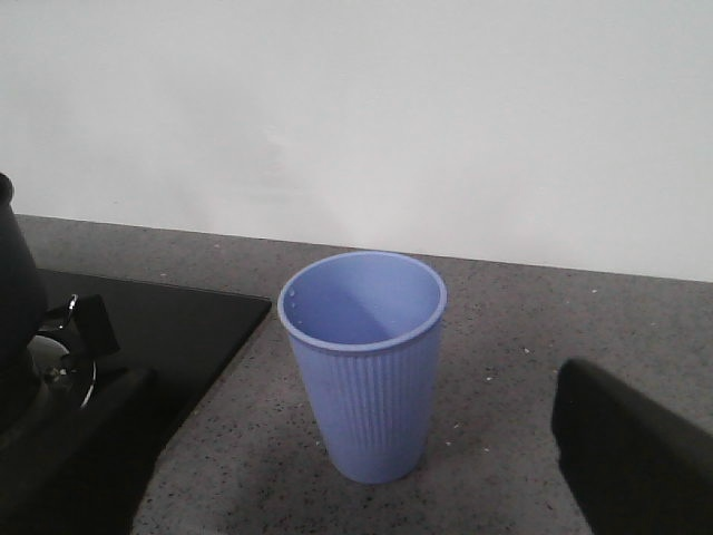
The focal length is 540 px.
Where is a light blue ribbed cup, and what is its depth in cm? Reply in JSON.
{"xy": [360, 312], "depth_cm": 30.9}
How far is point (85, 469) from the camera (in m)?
0.08
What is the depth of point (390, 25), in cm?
41.8
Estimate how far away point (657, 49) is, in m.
0.37
